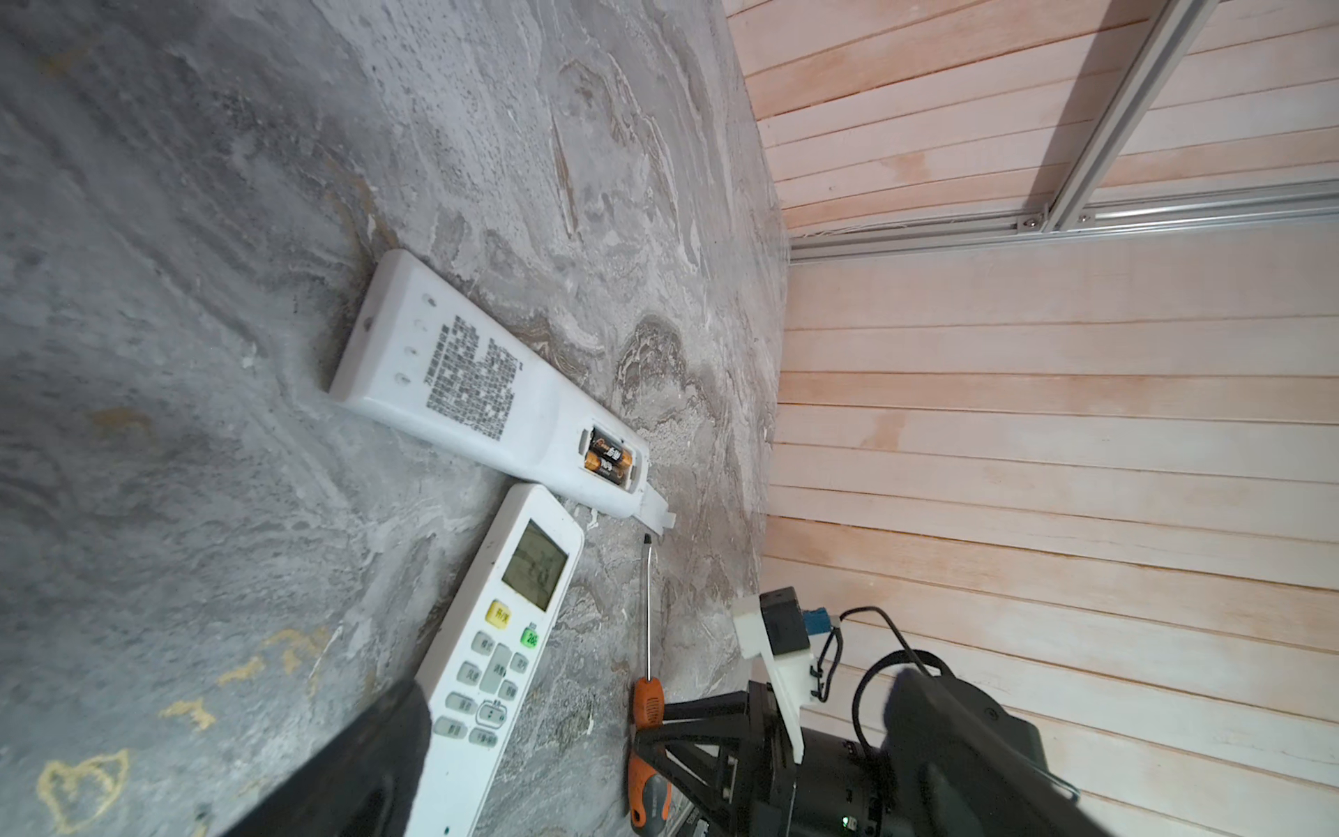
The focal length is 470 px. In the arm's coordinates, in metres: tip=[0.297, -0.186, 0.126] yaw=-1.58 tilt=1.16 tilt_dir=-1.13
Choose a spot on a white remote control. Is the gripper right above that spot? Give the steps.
White remote control: pixel (476, 669)
Spot straight below the gripper: (312, 605)
Offset right in the picture ≈ 0.046 m
Offset up in the picture ≈ -0.038 m
Picture right, in the arm's axes = (cos(yaw), sin(yaw)) = (cos(-1.58), sin(-1.58)) = (-0.009, -1.000)
Picture up, in the arm's axes = (-sin(yaw), cos(yaw)) = (1.000, -0.009)
Move = offset right · picture right + offset up · picture up = 0.046 · (-0.009, -1.000) + (-0.038) · (1.000, -0.009) = (-0.038, -0.046) m
Target = tip + move = (0.297, -0.186) + (-0.038, -0.046) = (0.259, -0.232) m
Distance to move = √((-0.038)² + (-0.046)²) = 0.060 m
Lined up (within 0.02 m)? 0.060 ≥ 0.02, so no
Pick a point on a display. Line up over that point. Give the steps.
Display: pixel (537, 562)
Spot straight below the gripper: (312, 605)
Offset right in the picture ≈ 0.084 m
Offset up in the picture ≈ -0.010 m, after correcting for the viewing angle (in raw pixels, the point is above the landing spot)
Picture right, in the arm's axes = (cos(yaw), sin(yaw)) = (cos(-1.58), sin(-1.58)) = (-0.009, -1.000)
Picture up, in the arm's axes = (-sin(yaw), cos(yaw)) = (1.000, -0.009)
Move = offset right · picture right + offset up · picture up = 0.084 · (-0.009, -1.000) + (-0.010) · (1.000, -0.009) = (-0.011, -0.084) m
Target = tip + move = (0.297, -0.186) + (-0.011, -0.084) = (0.286, -0.270) m
Distance to move = √((-0.011)² + (-0.084)²) = 0.085 m
Lined up before the move (within 0.02 m)? 0.085 ≥ 0.02, so no
